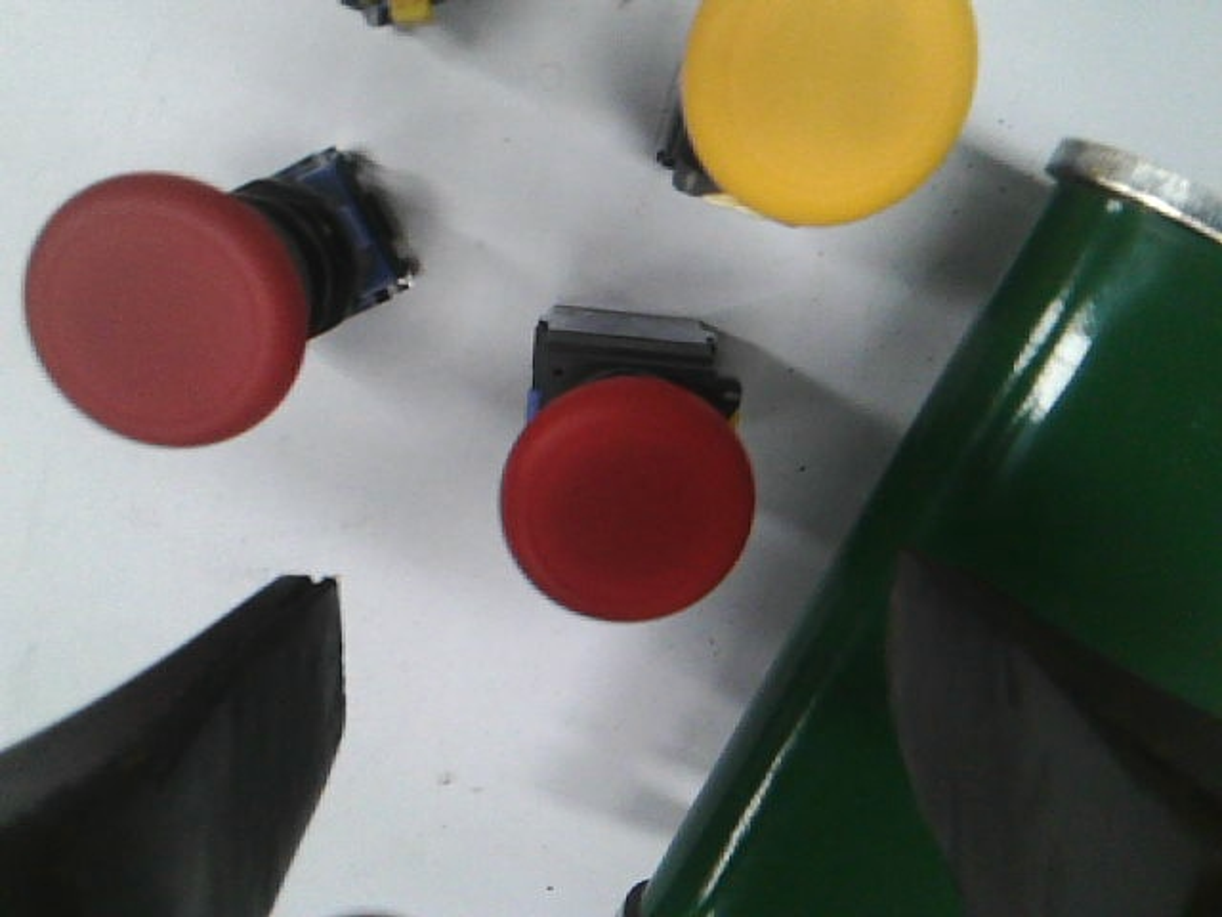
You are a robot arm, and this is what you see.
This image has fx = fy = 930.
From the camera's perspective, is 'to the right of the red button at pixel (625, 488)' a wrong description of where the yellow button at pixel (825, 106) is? No
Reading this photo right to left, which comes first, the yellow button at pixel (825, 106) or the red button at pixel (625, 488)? The yellow button
